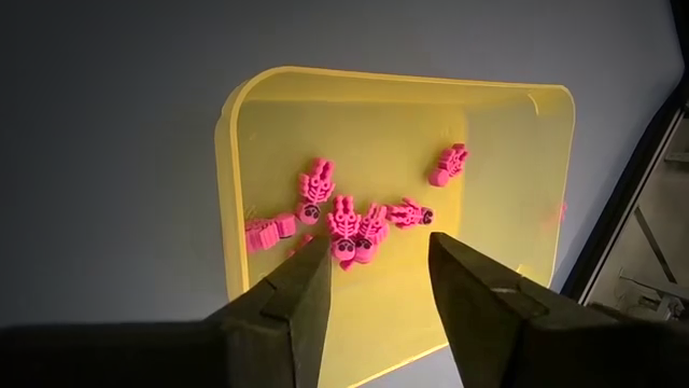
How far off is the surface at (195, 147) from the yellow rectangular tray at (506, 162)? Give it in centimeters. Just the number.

18.3

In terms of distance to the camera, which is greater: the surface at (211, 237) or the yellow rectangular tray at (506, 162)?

yellow rectangular tray at (506, 162)

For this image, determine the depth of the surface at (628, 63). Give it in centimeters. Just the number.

34.1

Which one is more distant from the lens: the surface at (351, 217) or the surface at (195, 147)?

surface at (351, 217)

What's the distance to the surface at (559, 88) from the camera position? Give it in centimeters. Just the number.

17.7

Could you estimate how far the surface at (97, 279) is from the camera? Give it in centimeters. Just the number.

14.8

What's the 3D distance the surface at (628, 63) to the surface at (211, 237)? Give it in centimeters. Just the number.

41.3

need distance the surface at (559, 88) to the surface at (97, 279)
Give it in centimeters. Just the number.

23.5

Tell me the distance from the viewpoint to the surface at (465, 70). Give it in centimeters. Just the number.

23.2

